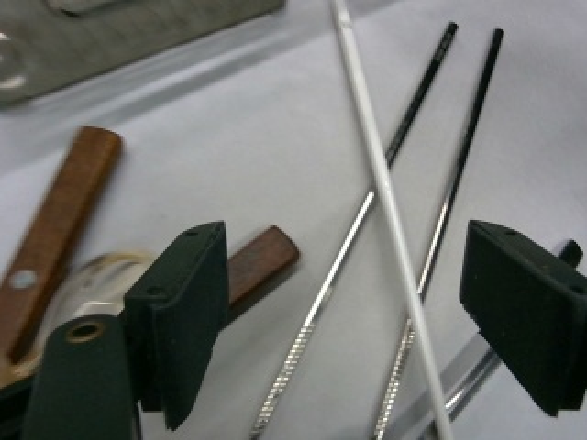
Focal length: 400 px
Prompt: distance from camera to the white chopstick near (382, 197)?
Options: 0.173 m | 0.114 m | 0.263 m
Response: 0.173 m

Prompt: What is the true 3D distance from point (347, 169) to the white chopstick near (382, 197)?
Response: 0.020 m

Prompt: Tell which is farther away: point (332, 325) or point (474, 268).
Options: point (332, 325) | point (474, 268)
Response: point (332, 325)

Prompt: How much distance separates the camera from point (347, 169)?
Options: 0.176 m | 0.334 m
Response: 0.176 m

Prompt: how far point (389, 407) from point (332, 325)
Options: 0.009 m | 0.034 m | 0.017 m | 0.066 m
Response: 0.034 m

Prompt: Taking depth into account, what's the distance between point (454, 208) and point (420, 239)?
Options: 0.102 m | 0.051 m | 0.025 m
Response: 0.025 m

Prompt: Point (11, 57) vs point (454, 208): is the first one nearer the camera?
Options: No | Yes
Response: Yes

